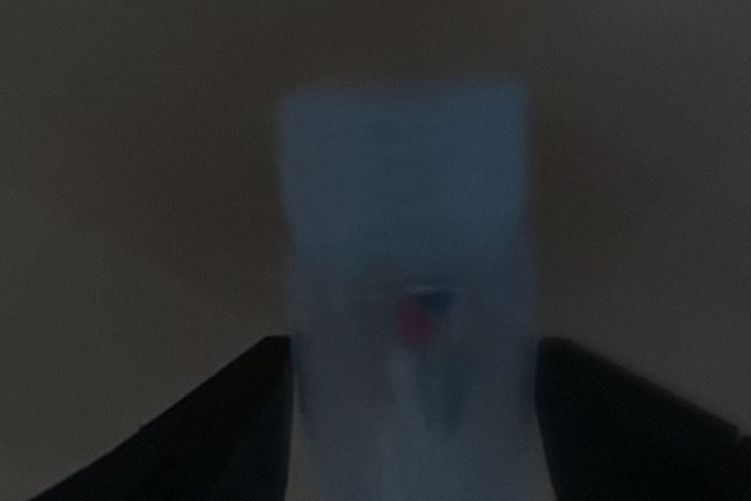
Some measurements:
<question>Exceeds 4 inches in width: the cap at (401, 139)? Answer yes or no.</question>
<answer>No.</answer>
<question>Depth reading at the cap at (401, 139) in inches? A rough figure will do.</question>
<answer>4 inches.</answer>
